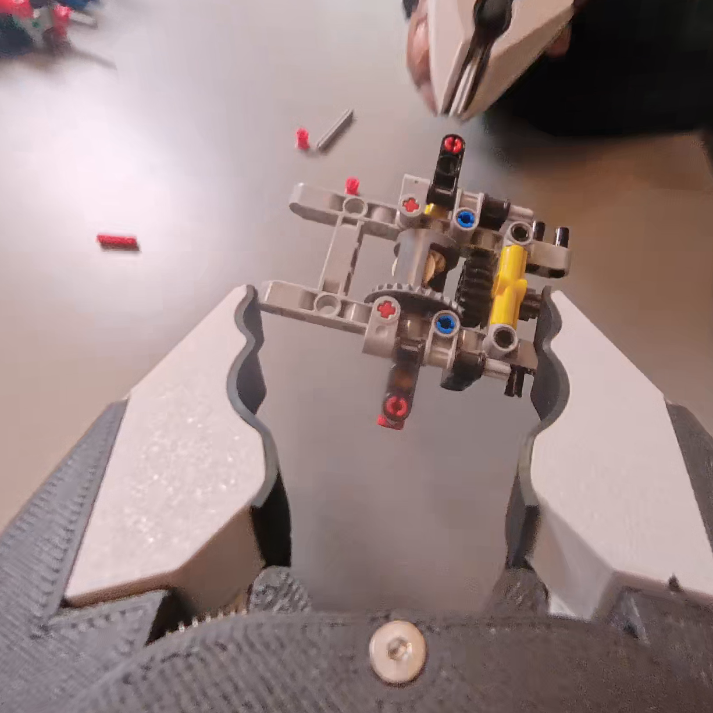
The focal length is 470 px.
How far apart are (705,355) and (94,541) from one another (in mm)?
245

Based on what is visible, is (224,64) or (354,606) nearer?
(354,606)

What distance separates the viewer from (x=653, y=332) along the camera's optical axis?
21.1 cm

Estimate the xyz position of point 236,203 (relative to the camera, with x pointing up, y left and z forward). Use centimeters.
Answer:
(7.6, 5.7, 23.1)

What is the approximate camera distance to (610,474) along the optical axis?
7.2cm

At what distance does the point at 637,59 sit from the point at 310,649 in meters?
0.37

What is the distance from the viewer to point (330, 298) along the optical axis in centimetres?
13.1

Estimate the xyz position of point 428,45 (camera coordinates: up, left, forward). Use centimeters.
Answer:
(13.6, -3.2, 19.4)

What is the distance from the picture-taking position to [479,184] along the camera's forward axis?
25.3 cm

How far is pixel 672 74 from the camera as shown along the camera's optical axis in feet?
0.92

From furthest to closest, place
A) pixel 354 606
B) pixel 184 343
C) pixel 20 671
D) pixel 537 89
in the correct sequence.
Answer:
pixel 537 89 > pixel 354 606 > pixel 184 343 > pixel 20 671

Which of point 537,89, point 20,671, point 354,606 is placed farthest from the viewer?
point 537,89

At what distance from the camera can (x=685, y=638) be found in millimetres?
53

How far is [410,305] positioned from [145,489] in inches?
2.97

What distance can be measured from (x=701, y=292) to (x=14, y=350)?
30.8 cm

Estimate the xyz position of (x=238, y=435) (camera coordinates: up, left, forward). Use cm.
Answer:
(-1.3, 2.0, 8.5)

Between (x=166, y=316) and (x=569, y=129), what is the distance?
0.26m

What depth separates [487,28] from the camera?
21.4 centimetres

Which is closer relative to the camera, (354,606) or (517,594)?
(517,594)

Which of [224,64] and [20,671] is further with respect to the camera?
[224,64]

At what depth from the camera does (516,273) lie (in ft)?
0.41

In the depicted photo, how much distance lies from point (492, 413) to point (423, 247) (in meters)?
0.09

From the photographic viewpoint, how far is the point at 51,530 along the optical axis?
0.237 feet
